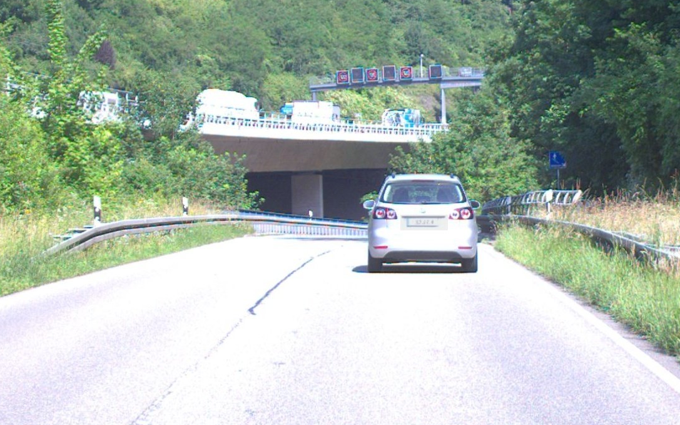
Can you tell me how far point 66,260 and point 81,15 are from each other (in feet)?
104

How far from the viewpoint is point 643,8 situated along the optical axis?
209 ft

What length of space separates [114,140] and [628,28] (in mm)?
16937

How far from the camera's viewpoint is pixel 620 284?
2371cm

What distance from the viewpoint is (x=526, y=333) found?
791 inches

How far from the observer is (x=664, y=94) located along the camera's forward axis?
50746mm

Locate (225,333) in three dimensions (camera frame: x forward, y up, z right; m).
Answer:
(20.07, -1.13, -1.07)

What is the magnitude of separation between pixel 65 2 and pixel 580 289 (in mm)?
38162

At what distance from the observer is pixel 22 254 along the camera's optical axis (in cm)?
3076

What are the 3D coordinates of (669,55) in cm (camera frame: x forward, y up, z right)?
(5211, 381, 804)

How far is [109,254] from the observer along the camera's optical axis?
125 feet

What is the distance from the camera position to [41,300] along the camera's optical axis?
83.3ft

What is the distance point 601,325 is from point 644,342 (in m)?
1.80

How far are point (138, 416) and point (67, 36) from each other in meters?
50.4

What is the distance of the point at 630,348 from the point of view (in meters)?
18.4

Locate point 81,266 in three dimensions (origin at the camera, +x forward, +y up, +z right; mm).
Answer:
(32225, -813, -3871)

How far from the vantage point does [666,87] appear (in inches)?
2004

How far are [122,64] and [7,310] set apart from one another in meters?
40.1
